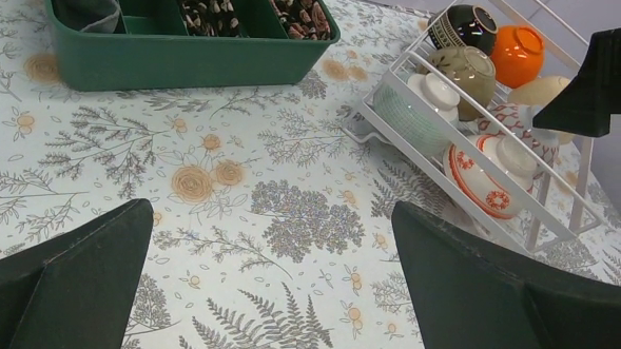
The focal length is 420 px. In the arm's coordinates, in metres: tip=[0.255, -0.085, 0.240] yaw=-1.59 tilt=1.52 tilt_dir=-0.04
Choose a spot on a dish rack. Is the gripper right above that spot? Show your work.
Dish rack: at (498, 230)
Going straight down, the gripper lands at: (154, 342)
Error right in the picture: about 0.339 m
Error up in the picture: about 0.137 m
Picture right, in the arm's axes = (cos(yaw), sin(yaw)) = (cos(-1.59), sin(-1.59)) = (-0.019, -1.000)
Picture up, in the arm's axes = (-sin(yaw), cos(yaw)) = (1.000, -0.019)
Move = error right * picture right + error up * picture up = 0.339 * (-0.019, -1.000) + 0.137 * (1.000, -0.019) = (0.131, -0.342) m
Goal = tip + move = (0.255, -0.085) + (0.131, -0.342) = (0.386, -0.427) m
Length of the move = sqrt(0.131^2 + (-0.342)^2) = 0.366 m
Lined up (within 0.02 m)? 0.366 >= 0.02, so no
